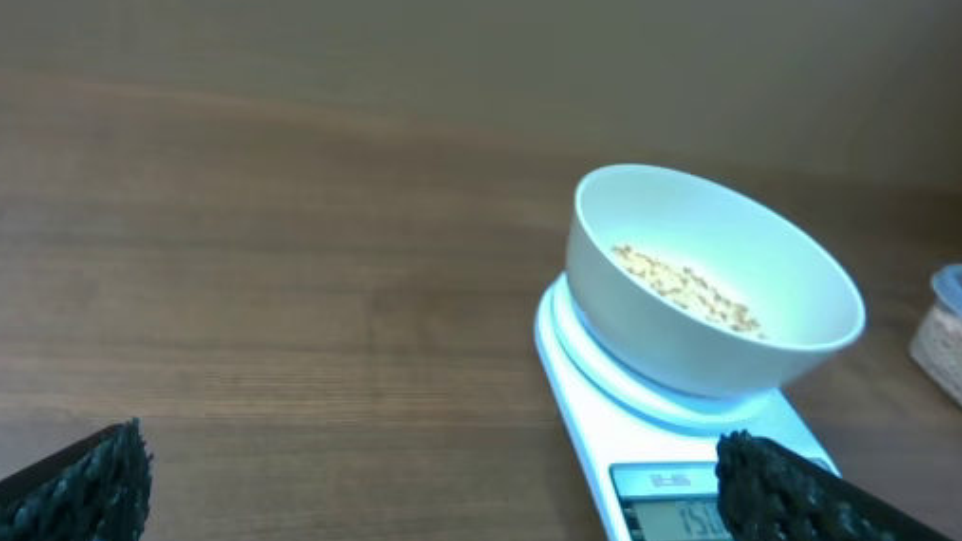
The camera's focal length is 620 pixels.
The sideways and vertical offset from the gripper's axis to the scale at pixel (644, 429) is 0.105 m to the right and 0.164 m down.
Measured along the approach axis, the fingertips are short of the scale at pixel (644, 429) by 0.183 m.
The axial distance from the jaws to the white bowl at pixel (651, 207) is 0.319 m.
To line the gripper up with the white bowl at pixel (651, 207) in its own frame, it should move 0.138 m to the right and 0.091 m down.
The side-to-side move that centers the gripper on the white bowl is 0.138 m to the right.
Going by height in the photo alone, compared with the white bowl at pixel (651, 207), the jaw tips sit lower.
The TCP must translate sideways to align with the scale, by 0.105 m to the right.
